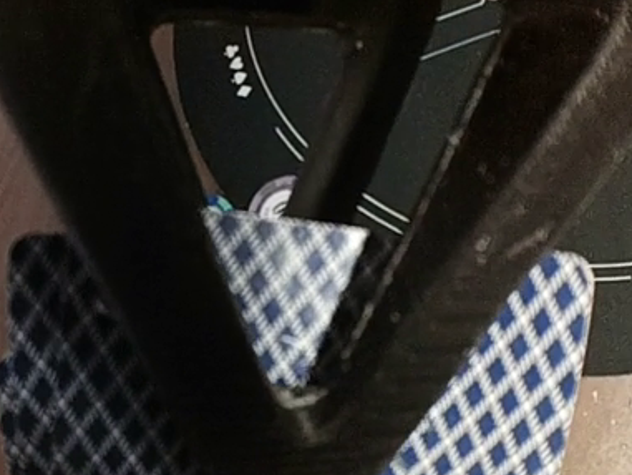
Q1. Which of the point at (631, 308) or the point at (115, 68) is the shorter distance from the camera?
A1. The point at (115, 68).

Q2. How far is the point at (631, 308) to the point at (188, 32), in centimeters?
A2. Around 30.6 cm.

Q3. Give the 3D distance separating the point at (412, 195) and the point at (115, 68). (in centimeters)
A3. Around 25.5 cm.

